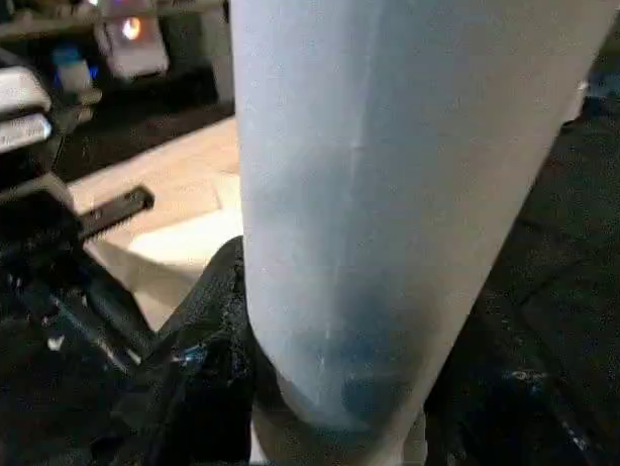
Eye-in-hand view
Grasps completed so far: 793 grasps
Let me know whether the spot at pixel [227, 342] is farther from the camera than 5 inches. True or false?
false
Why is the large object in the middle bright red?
It isn't red; the large object in the middle is a cloudy whitish-grey.
If you stretched a string from the spot at pixel [208, 296] straight to the spot at pixel [330, 125], how long would it be in inches? No need to be exact. Number only.
2
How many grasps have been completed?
793 grasps
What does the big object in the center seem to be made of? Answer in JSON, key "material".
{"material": "translucent plastic"}
Depth to the spot at pixel [208, 296], please. (Unit: inches) No need to be exact. Number only.
3
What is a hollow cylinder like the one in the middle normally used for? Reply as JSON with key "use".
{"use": "holding or containing things"}
How far does the tube at pixel [390, 192] lie from the point of view of this shot in inches? No need to be exact. Number only.
2
